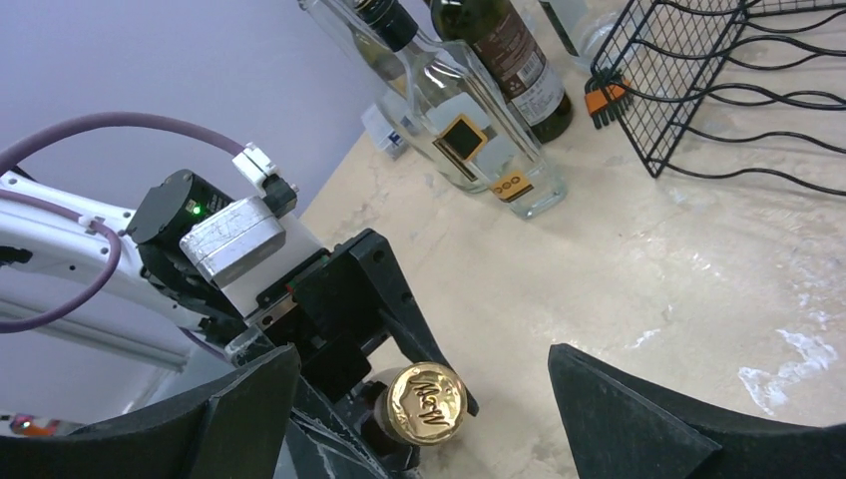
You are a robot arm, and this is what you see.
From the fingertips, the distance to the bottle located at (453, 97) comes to 10.5 in.
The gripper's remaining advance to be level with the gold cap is 0.2 in.
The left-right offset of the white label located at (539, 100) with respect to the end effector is 5.0 in to the right.
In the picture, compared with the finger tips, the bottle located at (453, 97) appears higher.
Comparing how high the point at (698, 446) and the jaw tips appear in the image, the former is lower.
